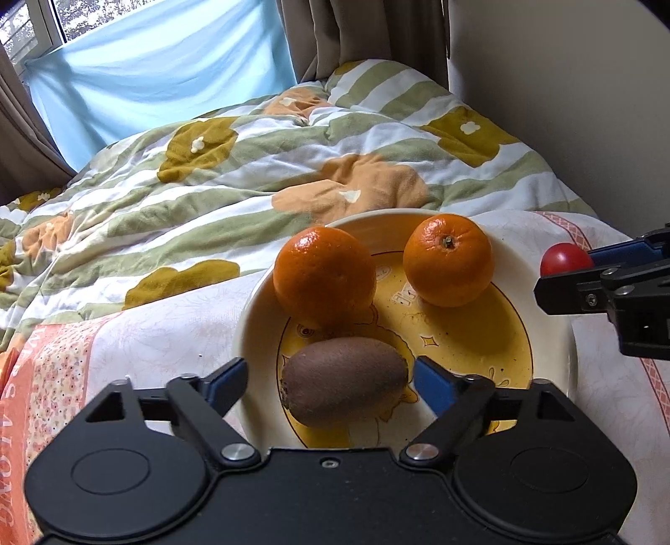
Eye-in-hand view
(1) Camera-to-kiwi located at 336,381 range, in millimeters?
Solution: 146 mm
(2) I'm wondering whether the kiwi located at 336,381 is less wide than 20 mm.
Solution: no
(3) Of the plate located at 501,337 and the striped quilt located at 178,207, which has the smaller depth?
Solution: the plate
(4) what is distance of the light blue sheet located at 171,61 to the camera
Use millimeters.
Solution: 900 mm
